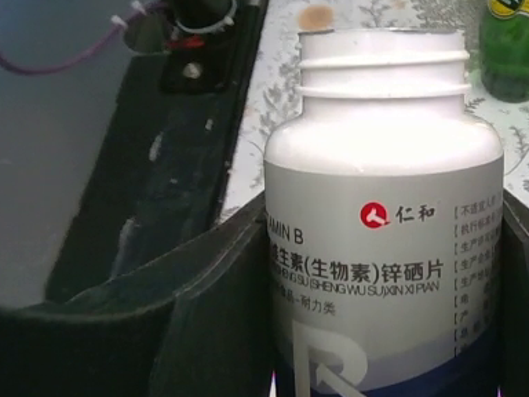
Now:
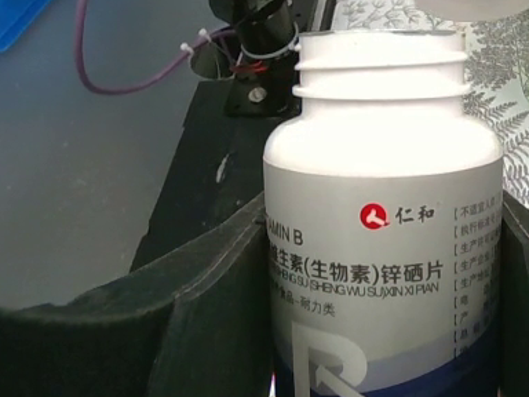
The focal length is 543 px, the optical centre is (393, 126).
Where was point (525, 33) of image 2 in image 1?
[464, 9]
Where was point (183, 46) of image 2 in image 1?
[114, 19]
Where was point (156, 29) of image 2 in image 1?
[86, 1]
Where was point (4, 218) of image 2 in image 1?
out of view
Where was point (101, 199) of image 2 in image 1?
[28, 179]
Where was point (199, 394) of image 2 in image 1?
on the gripper
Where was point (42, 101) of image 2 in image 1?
out of view
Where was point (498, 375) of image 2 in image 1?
on the gripper
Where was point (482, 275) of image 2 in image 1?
on the gripper
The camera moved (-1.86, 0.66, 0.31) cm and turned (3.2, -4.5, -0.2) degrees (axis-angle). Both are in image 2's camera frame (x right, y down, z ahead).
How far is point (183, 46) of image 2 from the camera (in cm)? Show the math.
Same point in image 1: (114, 19)
Lens distortion: small
Corrected for the turn = (114, 19) rotated by (-3.2, 4.5, 0.2) degrees = (168, 53)
Parallax in x = 168 - 183 = -15 px
Pixels from centre = 168 - 393 = -225 px
Depth = (focal length · move right - pixels from centre · move ahead) / parallax = (543 · (-1.86) - (-225) · 0.31) / (-15) = (-1009.98 - (-69.75)) / (-15) = -940.23 / (-15) = 62.7 cm
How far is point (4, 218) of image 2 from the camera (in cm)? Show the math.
Same point in image 1: out of view, so can't triangulate
Estimated depth ≈ 50.8 cm
